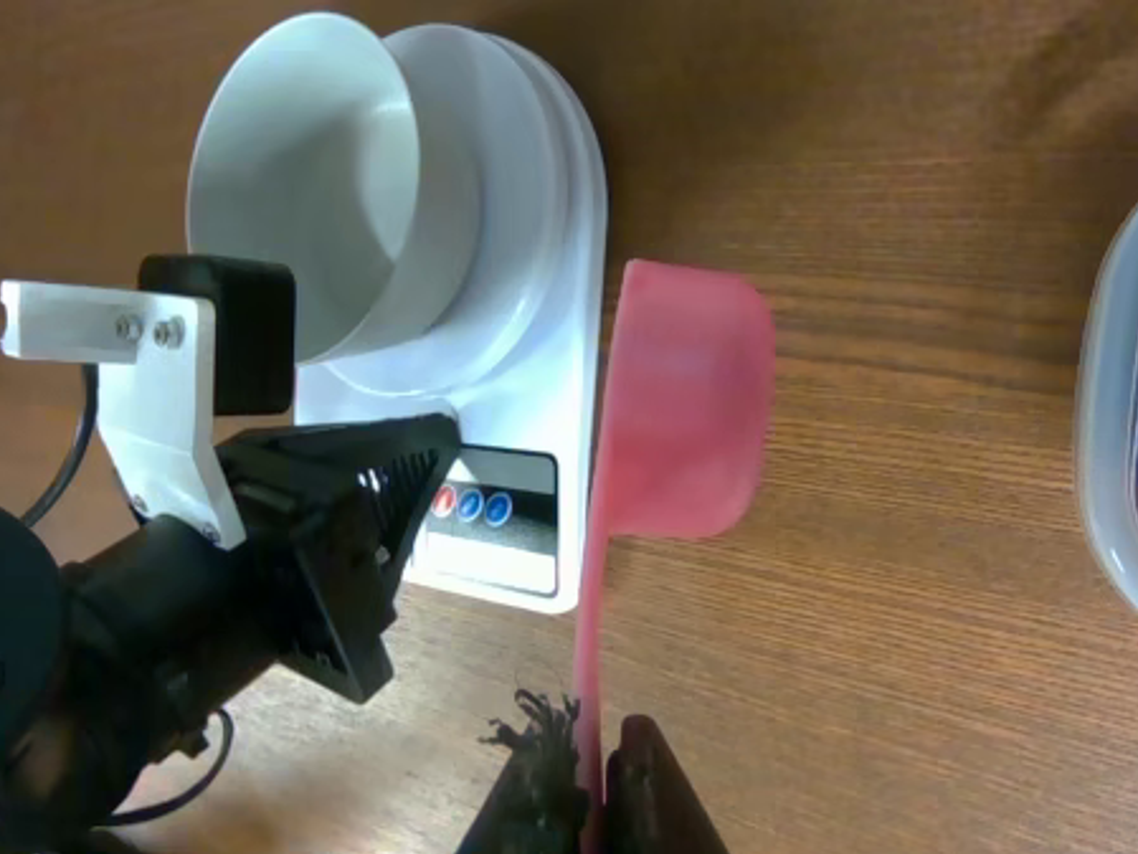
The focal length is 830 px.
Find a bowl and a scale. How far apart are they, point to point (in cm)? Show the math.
Bowl: at (335, 178), depth ~ 33.0 cm
Scale: at (498, 368), depth ~ 31.4 cm
Offset in the image plane ~ 10.4 cm
Depth offset = 33.0 - 31.4 = 1.6 cm
Total distance = sqrt(offset in the image plane**2 + depth offset**2) = sqrt(10.4**2 + 1.6**2) = 10.5 cm
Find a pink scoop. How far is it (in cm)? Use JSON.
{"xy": [695, 340], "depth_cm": 11.5}
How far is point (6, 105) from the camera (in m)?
0.564
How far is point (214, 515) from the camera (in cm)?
22.7
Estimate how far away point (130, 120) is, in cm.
48.5
